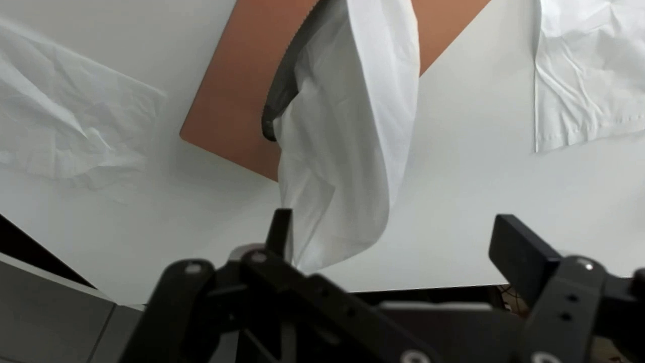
Tell me the distance between the camera and the loose tissue at 76,111. Use a full sentence. In camera coordinates, the loose tissue at 76,111 has a depth of 42.2 centimeters.
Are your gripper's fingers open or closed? The gripper's fingers are open, with a wide gap between them.
Checking: how far is the pink box at 224,118 from my camera right now? Use a full sentence. Seen from the camera, the pink box at 224,118 lies at a depth of 26.2 centimeters.
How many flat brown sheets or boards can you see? Just one
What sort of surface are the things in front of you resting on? A smooth white tabletop
